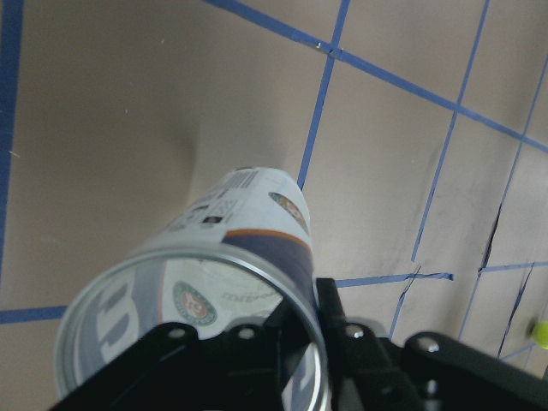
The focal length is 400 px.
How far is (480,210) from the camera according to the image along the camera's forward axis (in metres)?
0.646

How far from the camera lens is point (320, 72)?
34.5 cm

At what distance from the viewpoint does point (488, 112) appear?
56.8cm

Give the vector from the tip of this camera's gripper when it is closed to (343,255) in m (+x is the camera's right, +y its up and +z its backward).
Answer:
(0.058, -0.018, -0.284)

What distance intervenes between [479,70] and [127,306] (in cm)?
52.5

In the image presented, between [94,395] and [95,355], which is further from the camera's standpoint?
[95,355]

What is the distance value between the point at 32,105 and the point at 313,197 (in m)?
0.241

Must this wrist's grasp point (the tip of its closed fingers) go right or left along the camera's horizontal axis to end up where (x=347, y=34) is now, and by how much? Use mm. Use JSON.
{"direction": "right", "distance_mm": 47}

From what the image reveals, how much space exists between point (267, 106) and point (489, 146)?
1.410ft

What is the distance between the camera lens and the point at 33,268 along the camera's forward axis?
9.53 inches

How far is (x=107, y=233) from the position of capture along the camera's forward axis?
0.265 metres

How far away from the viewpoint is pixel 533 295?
1011 millimetres

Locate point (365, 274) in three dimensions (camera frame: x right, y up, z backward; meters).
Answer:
(0.101, -0.084, -0.481)

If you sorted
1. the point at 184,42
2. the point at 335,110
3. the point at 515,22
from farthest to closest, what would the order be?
the point at 515,22
the point at 335,110
the point at 184,42

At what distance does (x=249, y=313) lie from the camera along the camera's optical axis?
0.777 feet

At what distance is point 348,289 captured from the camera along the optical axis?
46.9 centimetres

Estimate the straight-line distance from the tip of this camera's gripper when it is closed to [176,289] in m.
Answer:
0.076

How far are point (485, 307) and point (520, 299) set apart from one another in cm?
21.2

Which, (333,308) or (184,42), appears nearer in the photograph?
(333,308)

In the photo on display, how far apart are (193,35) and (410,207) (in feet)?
1.135

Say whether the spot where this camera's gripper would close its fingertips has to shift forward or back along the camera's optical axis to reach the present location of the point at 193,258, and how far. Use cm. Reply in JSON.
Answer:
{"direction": "back", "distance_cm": 3.3}

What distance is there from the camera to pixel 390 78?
40.9cm

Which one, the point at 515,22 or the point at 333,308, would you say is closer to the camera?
the point at 333,308

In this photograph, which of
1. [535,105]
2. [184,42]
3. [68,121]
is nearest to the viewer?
[68,121]

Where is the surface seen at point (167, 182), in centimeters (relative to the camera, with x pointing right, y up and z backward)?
(-8.0, 1.5, -28.3)

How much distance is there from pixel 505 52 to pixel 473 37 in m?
0.101

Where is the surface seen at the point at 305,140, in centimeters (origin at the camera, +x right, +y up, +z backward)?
(2.2, 5.6, -35.7)
